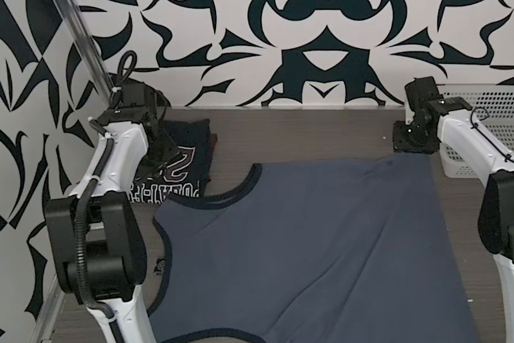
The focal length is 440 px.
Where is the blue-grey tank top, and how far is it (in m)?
(363, 261), 0.929 m
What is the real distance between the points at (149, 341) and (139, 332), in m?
0.05
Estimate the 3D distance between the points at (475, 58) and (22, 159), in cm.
109.0
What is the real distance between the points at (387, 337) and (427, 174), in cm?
42.6
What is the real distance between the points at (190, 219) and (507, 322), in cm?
66.3
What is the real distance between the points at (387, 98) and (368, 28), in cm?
24.5
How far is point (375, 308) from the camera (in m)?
0.87
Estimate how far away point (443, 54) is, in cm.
115.1
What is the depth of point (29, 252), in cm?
89.9
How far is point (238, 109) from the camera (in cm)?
125.9
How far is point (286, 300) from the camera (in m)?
0.87
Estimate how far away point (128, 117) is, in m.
0.69
